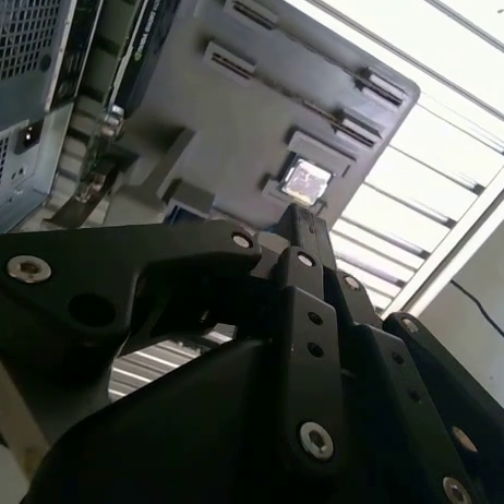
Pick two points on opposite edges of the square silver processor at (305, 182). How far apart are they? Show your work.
Physical span ≈ 3.5 cm
Endpoints: (287, 172), (324, 192)
Apparent span = √((324 − 287)² + (192 − 172)²) = 42 px
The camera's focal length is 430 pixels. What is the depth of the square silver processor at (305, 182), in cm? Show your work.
Distance from the camera = focal length × physical span ÷ apparent span = 430 × 3.5 ÷ 42 = 35.8 cm
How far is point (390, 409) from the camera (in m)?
0.08
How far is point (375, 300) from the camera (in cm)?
44.8
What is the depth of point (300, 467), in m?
0.06
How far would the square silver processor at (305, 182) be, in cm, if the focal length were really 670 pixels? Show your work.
Distance from the camera = focal length × physical span ÷ apparent span = 670 × 3.5 ÷ 42 = 55.8 cm
